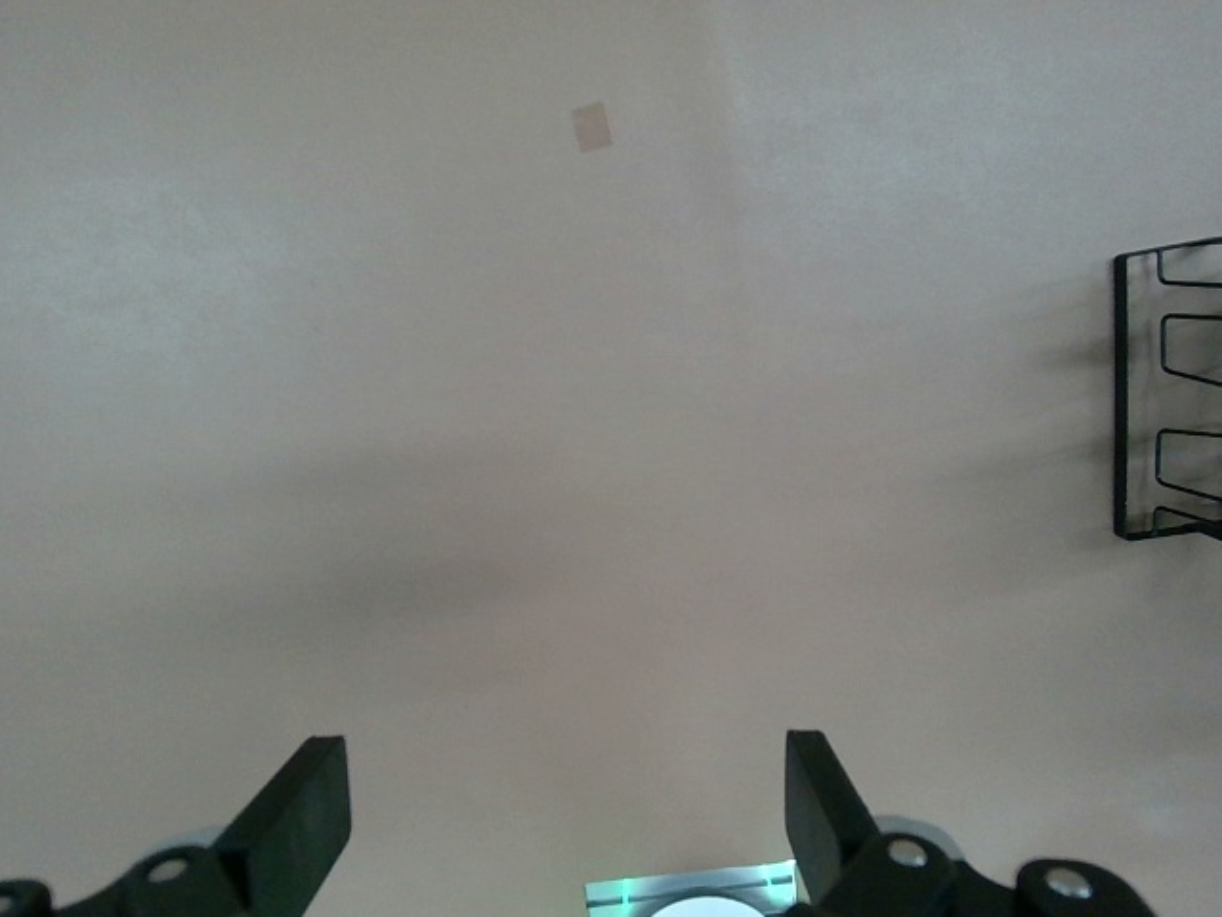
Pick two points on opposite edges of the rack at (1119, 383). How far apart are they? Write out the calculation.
Real span ≈ 22.7 cm
Edges: (1166, 247), (1166, 535)
Span in the image = 535 - 247 = 288 px
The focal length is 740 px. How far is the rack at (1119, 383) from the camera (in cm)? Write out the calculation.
Distance = focal length · real span / span in the image = 740 · 22.7 / 288 = 58.3 cm
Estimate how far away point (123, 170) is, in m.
0.529
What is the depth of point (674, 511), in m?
0.591
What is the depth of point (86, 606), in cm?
60.7
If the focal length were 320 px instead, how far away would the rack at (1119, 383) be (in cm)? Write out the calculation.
Distance = focal length · real span / span in the image = 320 · 22.7 / 288 = 25.2 cm
